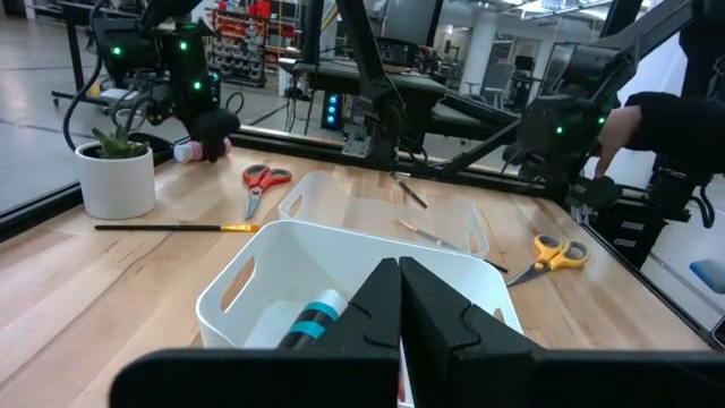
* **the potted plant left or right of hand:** Left
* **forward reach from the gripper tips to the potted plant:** 0.294 m
